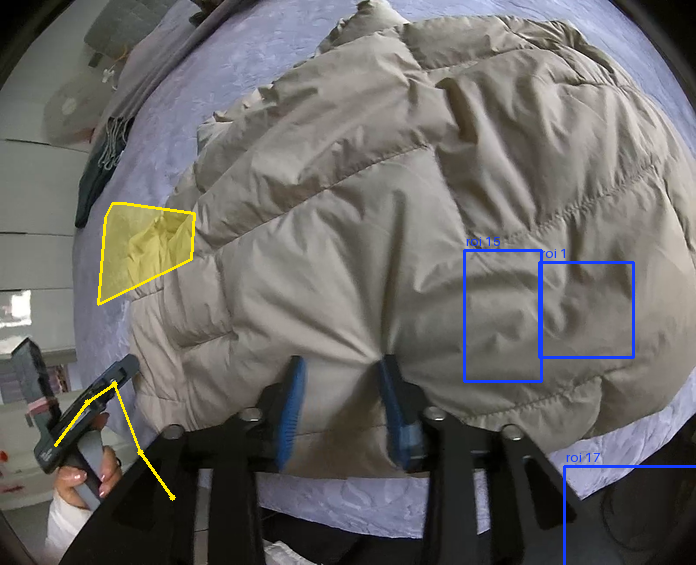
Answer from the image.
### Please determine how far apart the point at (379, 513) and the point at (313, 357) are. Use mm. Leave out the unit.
156

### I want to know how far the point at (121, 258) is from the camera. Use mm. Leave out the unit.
428

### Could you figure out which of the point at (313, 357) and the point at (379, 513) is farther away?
point at (379, 513)

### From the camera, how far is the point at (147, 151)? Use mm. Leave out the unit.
397

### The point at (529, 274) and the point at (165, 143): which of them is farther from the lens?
point at (165, 143)

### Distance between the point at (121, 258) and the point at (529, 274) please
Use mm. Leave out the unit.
653

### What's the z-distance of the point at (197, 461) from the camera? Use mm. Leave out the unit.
61

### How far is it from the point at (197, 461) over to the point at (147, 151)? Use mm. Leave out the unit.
624

